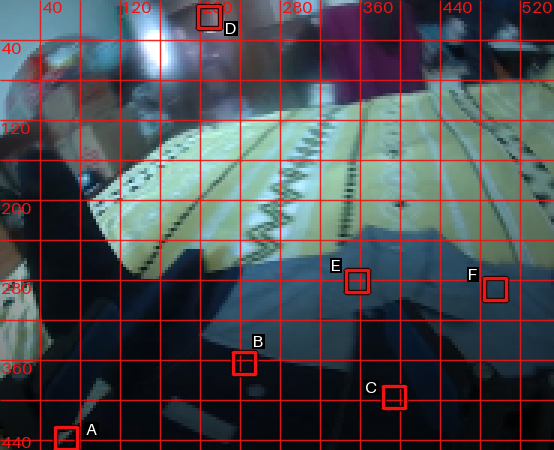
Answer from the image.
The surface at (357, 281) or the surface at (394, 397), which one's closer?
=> the surface at (394, 397)
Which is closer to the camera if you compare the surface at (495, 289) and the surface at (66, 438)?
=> the surface at (66, 438)
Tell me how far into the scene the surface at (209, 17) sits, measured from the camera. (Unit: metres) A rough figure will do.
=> approx. 2.15 m
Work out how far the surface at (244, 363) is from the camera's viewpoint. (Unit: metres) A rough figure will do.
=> approx. 0.29 m
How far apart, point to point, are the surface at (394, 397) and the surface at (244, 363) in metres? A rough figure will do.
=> approx. 0.15 m
